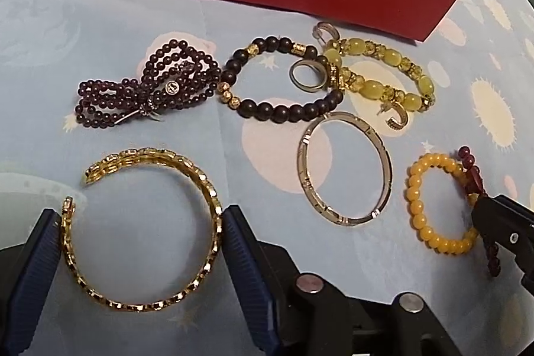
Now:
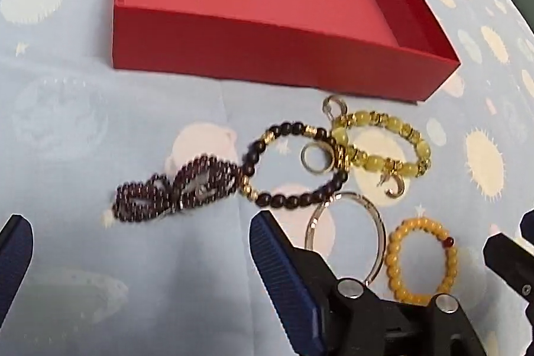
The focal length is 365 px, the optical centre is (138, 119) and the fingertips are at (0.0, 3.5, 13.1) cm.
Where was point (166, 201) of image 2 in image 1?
[134, 102]
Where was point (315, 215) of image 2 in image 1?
[308, 131]
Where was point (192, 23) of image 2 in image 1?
out of view
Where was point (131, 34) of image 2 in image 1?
out of view
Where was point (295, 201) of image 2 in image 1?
[284, 112]
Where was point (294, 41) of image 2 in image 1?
out of view
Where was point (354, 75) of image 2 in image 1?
out of view
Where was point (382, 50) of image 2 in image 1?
out of view
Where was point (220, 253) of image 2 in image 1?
[196, 163]
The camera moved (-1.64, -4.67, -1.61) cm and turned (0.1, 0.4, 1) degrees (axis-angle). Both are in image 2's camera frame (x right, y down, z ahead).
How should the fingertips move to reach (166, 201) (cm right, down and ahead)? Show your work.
In image 1: (134, 102)
Lens distortion: small
Without the rotation = (134, 102) rotated by (-0.1, -0.4, -1) degrees = (131, 103)
Shift in y = 103 − 201 = -98 px
Pixels from centre = 103 − 119 = -16 px
Depth = (focal length × move down − pixels from centre × move ahead) ÷ shift = (365 × (-4.67) − (-16) × (-1.61)) ÷ (-98) = (-1704.55 − 25.76) ÷ (-98) = -1730.31 ÷ (-98) = 17.7 cm
Right of the camera = (x − centre x) × depth ÷ focal length = (166 − 138) × 17.7 ÷ 365 = 1.4 cm
Down from the camera = (y − centre y) × depth ÷ focal length = (201 − 119) × 17.7 ÷ 365 = 4.0 cm
Offset = (right, down, depth) − fingertips = (1.4, 4.0, 17.7) − (0.0, 3.5, 13.1) = (1.4, 0.5, 4.6) cm
Between the fingers? no
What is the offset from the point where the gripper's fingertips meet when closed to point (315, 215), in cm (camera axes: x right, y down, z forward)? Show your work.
In image 1: (308, 131)
Lens distortion: too large to triangulate
Estimated depth ≈ 17.5 cm
Right of the camera ≈ 9.5 cm
Down from the camera ≈ 5.2 cm
Offset = (right, down, depth) − fingertips = (9.5, 5.2, 17.5) − (0.0, 3.5, 13.1) = (9.5, 1.7, 4.4) cm
Between the fingers? no
